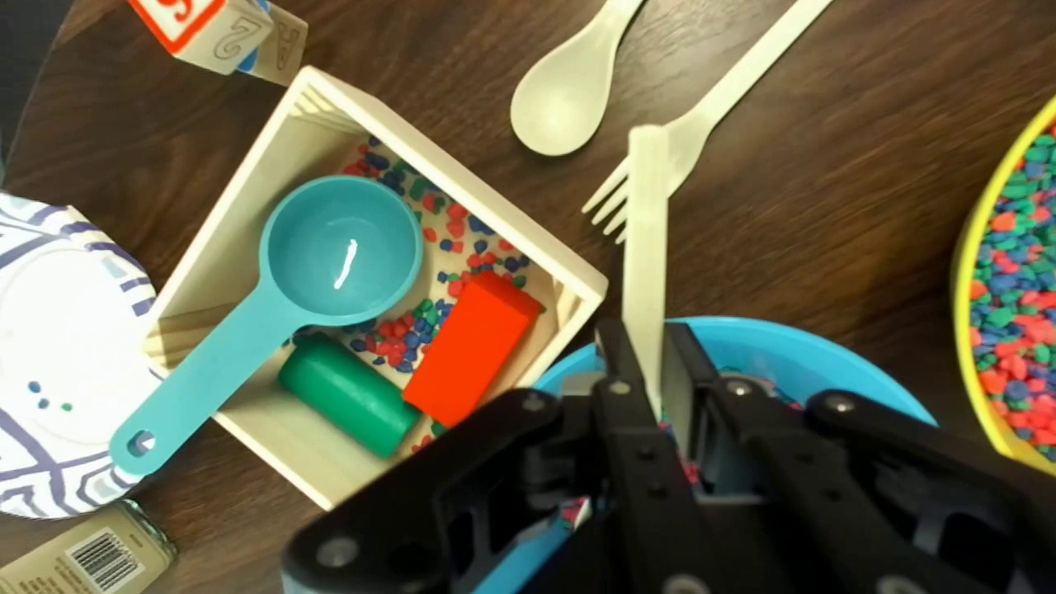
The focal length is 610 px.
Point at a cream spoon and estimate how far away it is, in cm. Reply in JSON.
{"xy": [648, 215], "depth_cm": 16.4}
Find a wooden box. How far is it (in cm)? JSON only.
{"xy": [455, 176], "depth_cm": 22.1}
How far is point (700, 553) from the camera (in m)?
0.074
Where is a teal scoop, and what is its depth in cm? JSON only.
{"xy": [342, 248], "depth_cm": 25.1}
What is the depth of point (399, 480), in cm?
9.8
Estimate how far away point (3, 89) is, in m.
0.307
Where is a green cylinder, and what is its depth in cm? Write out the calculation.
Location: (351, 395)
Endpoints: (293, 351), (405, 434)
Span in the image = √((405 − 293)² + (434 − 351)²) = 139 px
Actual span ≈ 6.0 cm
Distance = focal length × actual span ÷ span in the image = 610 × 6.0 ÷ 139 = 26.3 cm
